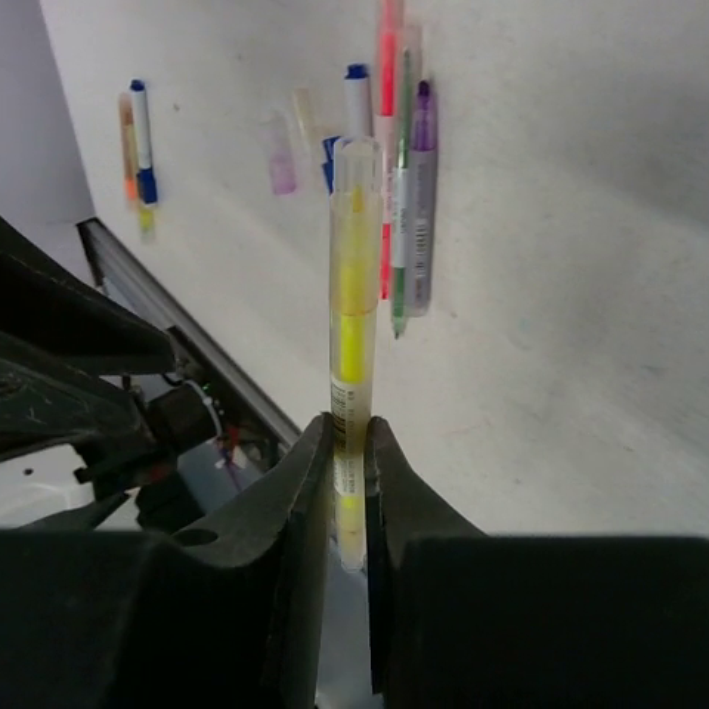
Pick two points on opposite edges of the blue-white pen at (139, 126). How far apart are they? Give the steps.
Physical size ≈ 10.3 cm
Endpoints: (134, 80), (149, 206)
Apparent size = √((149 - 134)² + (206 - 80)²) = 127 px
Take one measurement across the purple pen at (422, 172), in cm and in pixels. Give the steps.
Physical size ≈ 10.3 cm
Endpoints: (419, 315), (425, 82)
Apparent size = √((425 - 419)² + (315 - 82)²) = 233 px
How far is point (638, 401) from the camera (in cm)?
21.5
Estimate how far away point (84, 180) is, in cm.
68.9
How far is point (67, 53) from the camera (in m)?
0.53
